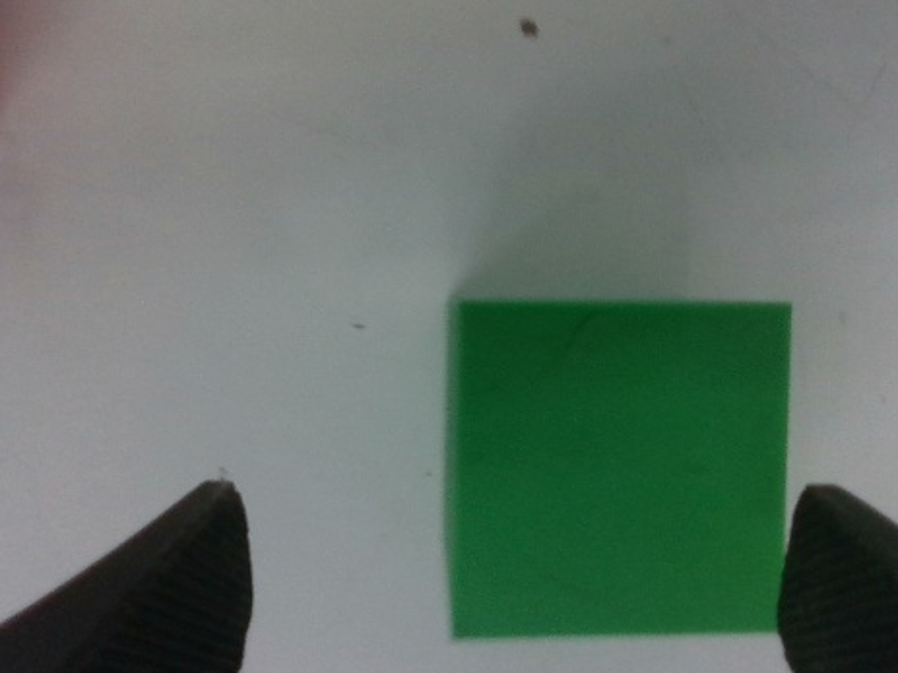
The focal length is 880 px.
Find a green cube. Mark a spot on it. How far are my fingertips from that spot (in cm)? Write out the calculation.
Where the fingertips would meet: pixel (515, 555), depth ≈ 11.9 cm
Green cube: pixel (617, 414), depth ≈ 14.6 cm
Forward = object depth − fingertip depth = 14.6 − 11.9 = 2.7 cm
Right of the fingertips ≈ 1.9 cm
Down from the fingertips ≈ -1.6 cm
Distance = √(forward² + right² + down²) = √(2.7² + 1.9² + (-1.6)²) = 3.7 cm
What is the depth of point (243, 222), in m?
0.178
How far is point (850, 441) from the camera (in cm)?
19.0
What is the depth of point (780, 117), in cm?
18.6
